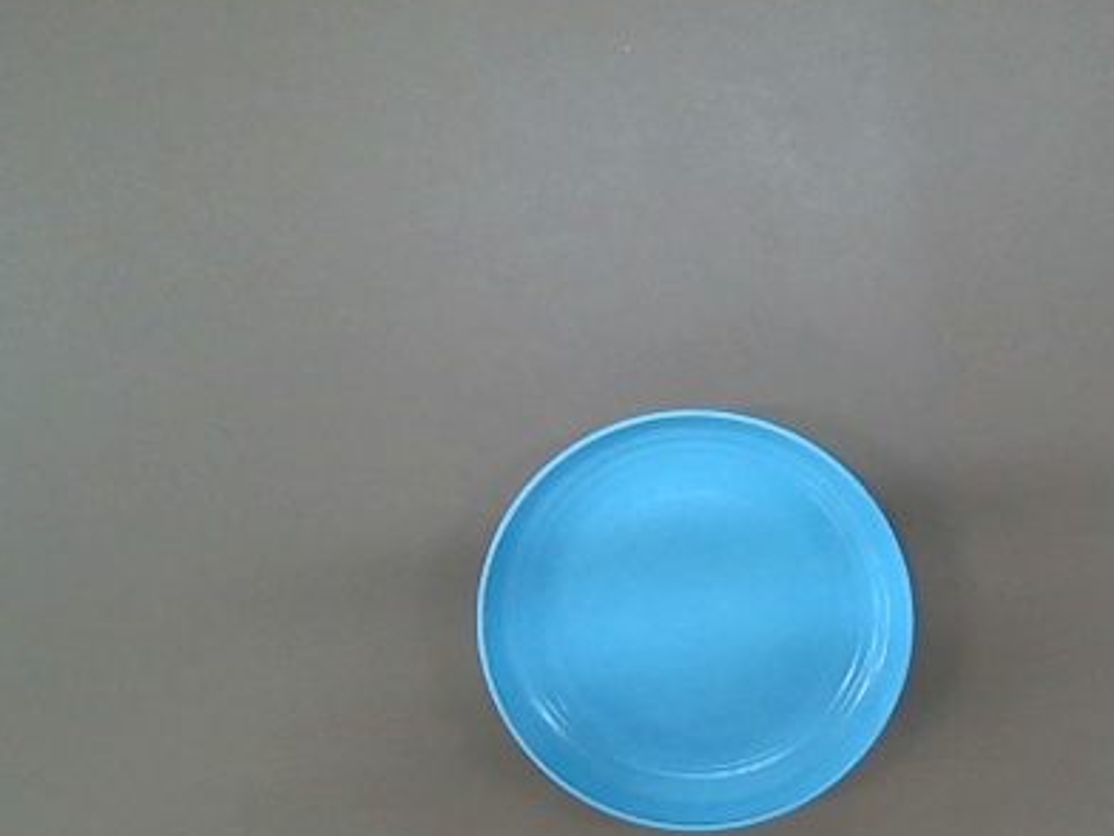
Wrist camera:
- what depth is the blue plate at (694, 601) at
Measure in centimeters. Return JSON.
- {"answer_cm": 51.5}
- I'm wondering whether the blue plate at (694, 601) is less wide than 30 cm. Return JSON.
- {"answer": true}
